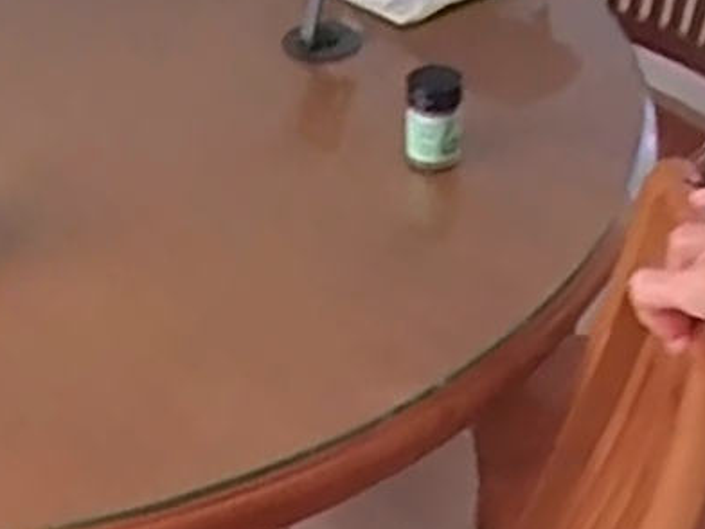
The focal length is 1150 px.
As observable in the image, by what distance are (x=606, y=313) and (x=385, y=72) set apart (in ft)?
1.655

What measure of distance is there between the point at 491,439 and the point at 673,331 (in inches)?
24.83

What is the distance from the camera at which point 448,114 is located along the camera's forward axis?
96.3 cm

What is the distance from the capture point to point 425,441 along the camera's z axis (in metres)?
0.829

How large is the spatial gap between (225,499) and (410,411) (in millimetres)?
145

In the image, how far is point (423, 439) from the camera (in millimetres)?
827

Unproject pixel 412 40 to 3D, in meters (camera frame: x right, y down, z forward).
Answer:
(0.066, -0.245, 1.272)

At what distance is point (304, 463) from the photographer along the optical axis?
2.637 feet

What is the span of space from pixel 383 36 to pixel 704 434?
29.15 inches

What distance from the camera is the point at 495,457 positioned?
123.1 centimetres

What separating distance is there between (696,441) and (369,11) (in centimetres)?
74.3

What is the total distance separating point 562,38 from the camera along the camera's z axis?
1.336m

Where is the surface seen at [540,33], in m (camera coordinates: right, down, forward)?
(0.220, -0.271, 1.371)

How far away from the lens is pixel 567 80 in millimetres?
1370

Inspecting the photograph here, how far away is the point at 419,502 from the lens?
5.858 ft

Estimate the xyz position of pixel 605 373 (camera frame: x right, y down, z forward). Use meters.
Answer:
(0.180, 0.078, 0.823)

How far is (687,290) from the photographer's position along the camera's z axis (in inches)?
22.63
